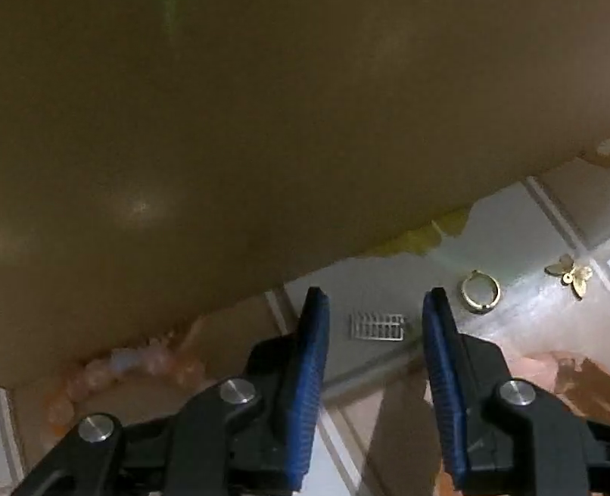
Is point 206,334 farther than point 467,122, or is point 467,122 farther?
point 206,334

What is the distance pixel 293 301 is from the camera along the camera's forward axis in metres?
0.135

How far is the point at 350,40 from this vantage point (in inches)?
2.45

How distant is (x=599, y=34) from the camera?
0.084 metres

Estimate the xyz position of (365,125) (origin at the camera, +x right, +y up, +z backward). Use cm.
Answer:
(1.1, 2.3, -8.3)

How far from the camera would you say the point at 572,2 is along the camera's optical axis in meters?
0.071

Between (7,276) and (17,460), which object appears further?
(17,460)

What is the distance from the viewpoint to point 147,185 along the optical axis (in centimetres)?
7.4

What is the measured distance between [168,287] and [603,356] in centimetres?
12.5

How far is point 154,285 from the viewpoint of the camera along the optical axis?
0.105m

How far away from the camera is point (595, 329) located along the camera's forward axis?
4.82 inches

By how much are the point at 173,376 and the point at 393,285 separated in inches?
2.72

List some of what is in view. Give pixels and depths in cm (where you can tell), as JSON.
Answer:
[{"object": "cardboard box", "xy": [256, 48], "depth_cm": 5.7}, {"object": "small silver clip", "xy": [378, 326], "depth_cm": 13.0}, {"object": "bead bracelet", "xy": [119, 370]}, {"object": "gold ring", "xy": [479, 291]}]

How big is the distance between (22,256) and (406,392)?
98 mm

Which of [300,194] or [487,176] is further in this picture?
[487,176]

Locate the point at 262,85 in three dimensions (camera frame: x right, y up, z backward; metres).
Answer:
(-0.007, 0.023, -0.064)

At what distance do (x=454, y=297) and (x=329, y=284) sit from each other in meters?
0.037

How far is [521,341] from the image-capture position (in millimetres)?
124
